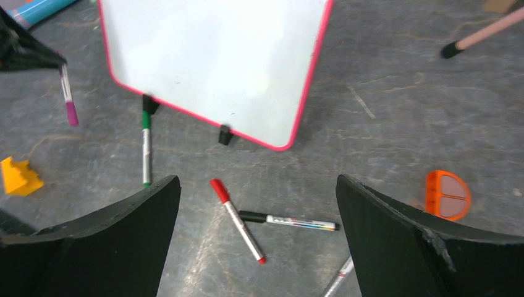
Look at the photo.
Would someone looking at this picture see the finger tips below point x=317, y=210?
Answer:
no
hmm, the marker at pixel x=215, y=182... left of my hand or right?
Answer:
left
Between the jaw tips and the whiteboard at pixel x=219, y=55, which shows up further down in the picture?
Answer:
the jaw tips
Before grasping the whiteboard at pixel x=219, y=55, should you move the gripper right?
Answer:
no
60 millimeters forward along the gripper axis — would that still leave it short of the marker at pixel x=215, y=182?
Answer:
yes
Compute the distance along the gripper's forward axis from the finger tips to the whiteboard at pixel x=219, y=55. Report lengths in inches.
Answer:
9.5 inches
